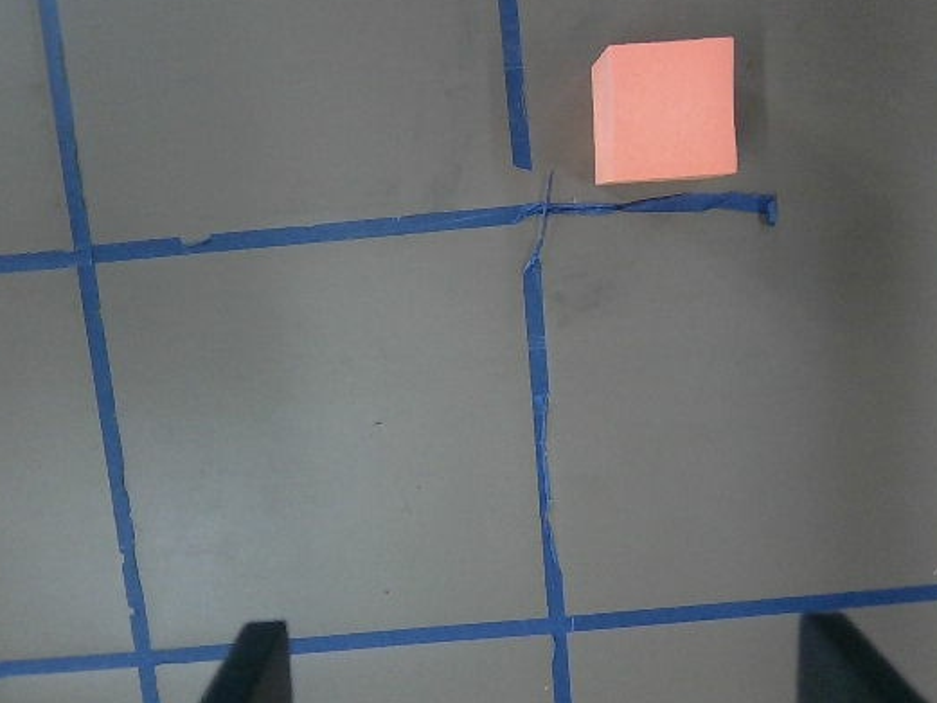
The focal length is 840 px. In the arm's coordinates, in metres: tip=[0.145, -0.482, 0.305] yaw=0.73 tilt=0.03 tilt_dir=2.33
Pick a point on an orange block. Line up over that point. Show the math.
Orange block: at (662, 94)
Where the gripper would land: (503, 397)
Error right in the image ≈ 0.075 m
Error up in the image ≈ 0.151 m
Image right, in the arm's axes = (cos(yaw), sin(yaw)) = (cos(0.73), sin(0.73)) = (0.745, 0.667)
Image up, in the arm's axes = (-sin(yaw), cos(yaw)) = (-0.667, 0.745)
Move = error right × image right + error up × image up = 0.075 × (0.745, 0.667) + 0.151 × (-0.667, 0.745) = (-0.045, 0.163) m
Target = tip + move = (0.145, -0.482) + (-0.045, 0.163) = (0.100, -0.319) m
Length of the move = √((-0.045)² + 0.163²) = 0.169 m
Lined up before the move (within 0.02 m)? 0.169 ≥ 0.02, so no
